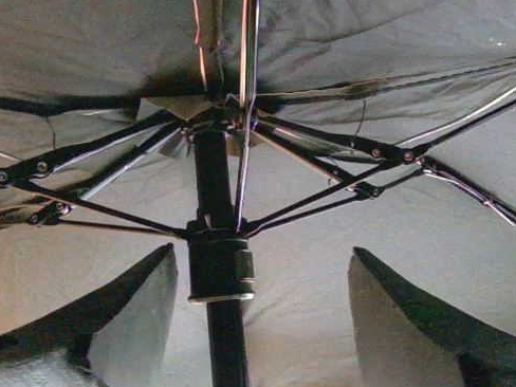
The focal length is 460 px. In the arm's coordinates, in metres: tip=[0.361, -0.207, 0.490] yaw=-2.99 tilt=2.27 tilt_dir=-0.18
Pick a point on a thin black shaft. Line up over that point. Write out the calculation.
Thin black shaft: pixel (210, 146)
Where the gripper would land: (263, 257)
Gap right in the picture: about -0.049 m
Gap up in the picture: about 0.009 m
Picture right, in the arm's axes = (cos(yaw), sin(yaw)) = (cos(-2.99), sin(-2.99)) = (-0.989, -0.151)
Picture up, in the arm's axes = (-sin(yaw), cos(yaw)) = (0.151, -0.989)
Move = gap right * picture right + gap up * picture up = -0.049 * (-0.989, -0.151) + 0.009 * (0.151, -0.989) = (0.050, -0.002) m
Target = tip + move = (0.361, -0.207) + (0.050, -0.002) = (0.411, -0.209) m
Distance to move = sqrt(0.050^2 + (-0.002)^2) = 0.050 m
Already lined up (within 0.02 m)? 0.050 >= 0.02, so no
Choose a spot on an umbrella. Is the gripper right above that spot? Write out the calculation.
Umbrella: pixel (465, 75)
Where the gripper would land: (263, 257)
Gap right in the picture: about -0.009 m (measured in the arm's xy plane; from this camera angle, the point appears right of the landing spot)
Gap up in the picture: about 0.019 m
Picture right, in the arm's axes = (cos(yaw), sin(yaw)) = (cos(-2.99), sin(-2.99)) = (-0.989, -0.151)
Picture up, in the arm's axes = (-sin(yaw), cos(yaw)) = (0.151, -0.989)
Move = gap right * picture right + gap up * picture up = -0.009 * (-0.989, -0.151) + 0.019 * (0.151, -0.989) = (0.012, -0.017) m
Target = tip + move = (0.361, -0.207) + (0.012, -0.017) = (0.373, -0.224) m
Distance to move = sqrt(0.012^2 + (-0.017)^2) = 0.021 m
Lined up (within 0.02 m)? 0.021 >= 0.02, so no
